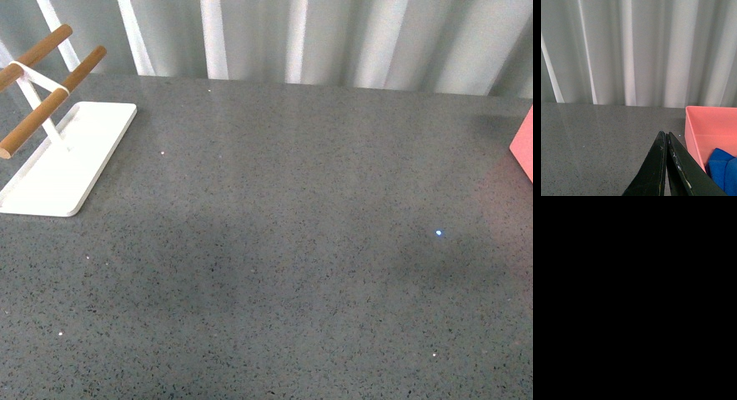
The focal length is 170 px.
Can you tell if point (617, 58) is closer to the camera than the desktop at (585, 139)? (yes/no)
no
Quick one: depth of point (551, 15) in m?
0.567 m
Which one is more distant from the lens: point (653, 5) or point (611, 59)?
point (611, 59)
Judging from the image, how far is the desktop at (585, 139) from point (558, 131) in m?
0.110 m
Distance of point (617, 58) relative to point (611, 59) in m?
0.024 m
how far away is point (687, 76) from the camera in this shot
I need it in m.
0.611 m
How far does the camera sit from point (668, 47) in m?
0.592 m
